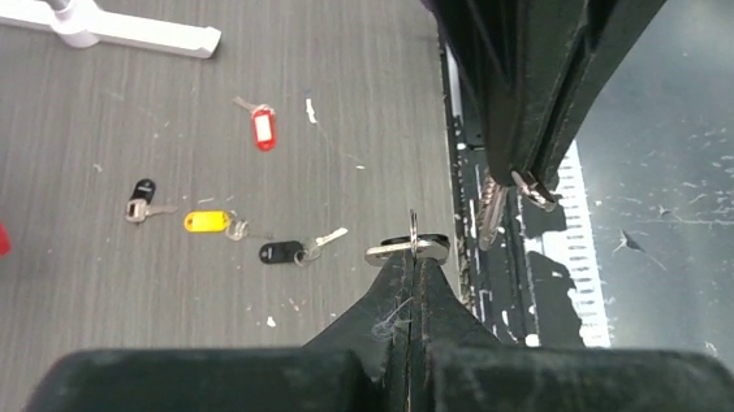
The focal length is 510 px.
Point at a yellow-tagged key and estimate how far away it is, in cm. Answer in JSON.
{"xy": [198, 221], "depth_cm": 54.0}
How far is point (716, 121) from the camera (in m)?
0.549
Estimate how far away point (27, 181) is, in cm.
56.6
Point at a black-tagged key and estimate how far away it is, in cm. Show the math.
Location: (276, 251)
Edge pixels: (259, 253), (303, 251)
Span in pixels = √((303 − 259)² + (253 − 251)²) = 44 px
True span ≈ 4.7 cm
Depth = focal length × true span ÷ span in pixels = 510 × 4.7 ÷ 44 = 54.5 cm
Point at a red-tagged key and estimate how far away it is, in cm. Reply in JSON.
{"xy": [264, 128], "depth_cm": 56.9}
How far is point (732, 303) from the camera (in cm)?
49.0
